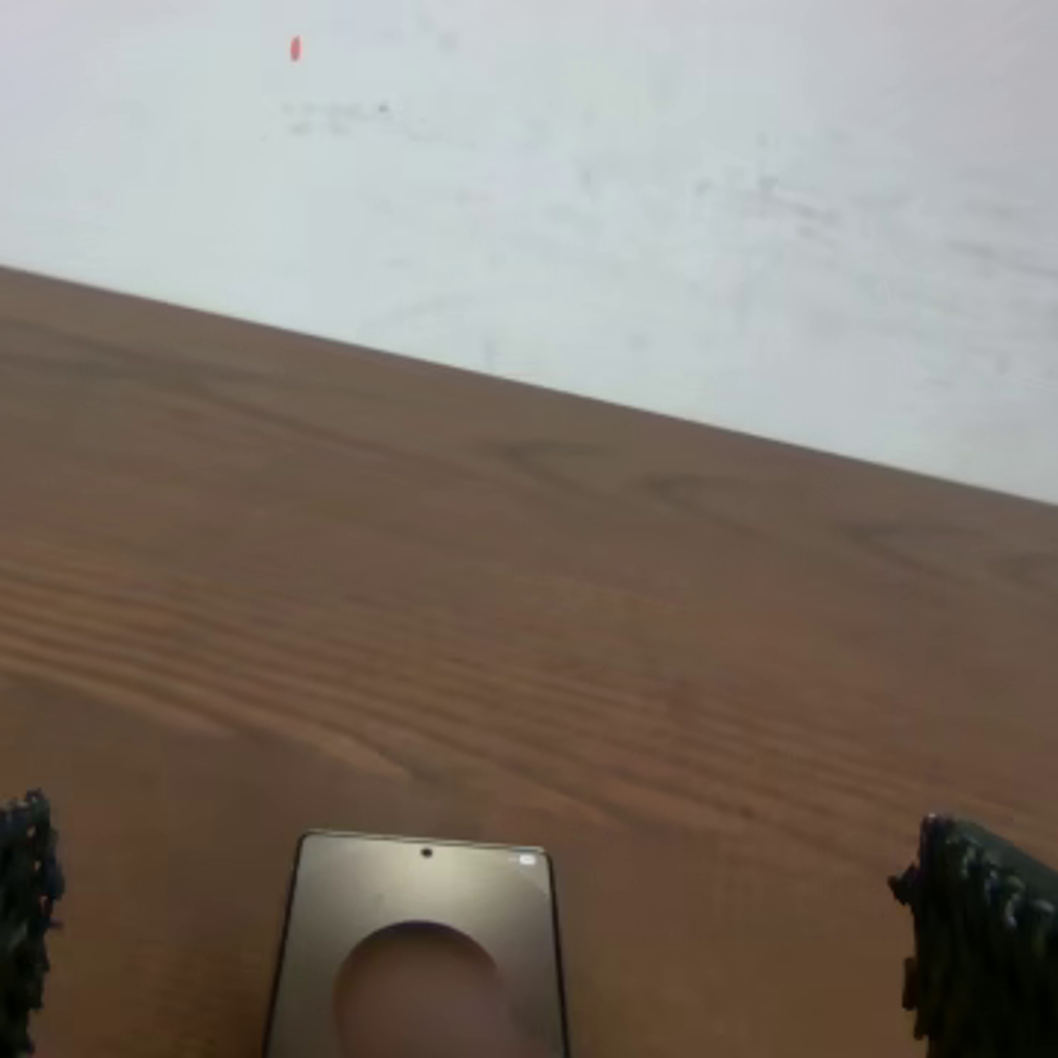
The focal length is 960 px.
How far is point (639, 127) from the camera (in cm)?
53.0
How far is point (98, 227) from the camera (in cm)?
59.6
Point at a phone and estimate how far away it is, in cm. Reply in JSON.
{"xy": [421, 941], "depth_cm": 27.1}
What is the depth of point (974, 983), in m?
0.08
